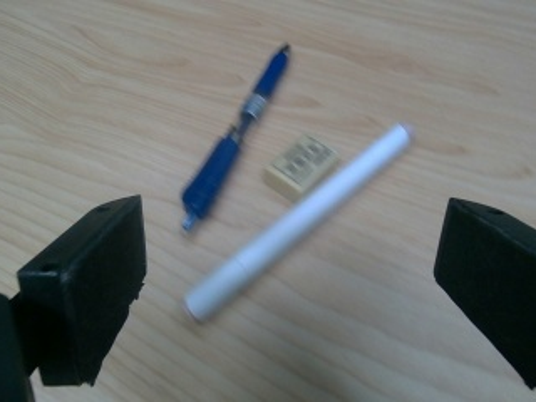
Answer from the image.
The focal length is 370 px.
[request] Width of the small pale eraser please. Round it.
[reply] 2 cm
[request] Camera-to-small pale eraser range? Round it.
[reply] 17 cm
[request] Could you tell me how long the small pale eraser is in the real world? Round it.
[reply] 3 cm
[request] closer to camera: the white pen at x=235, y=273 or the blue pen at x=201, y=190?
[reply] the white pen
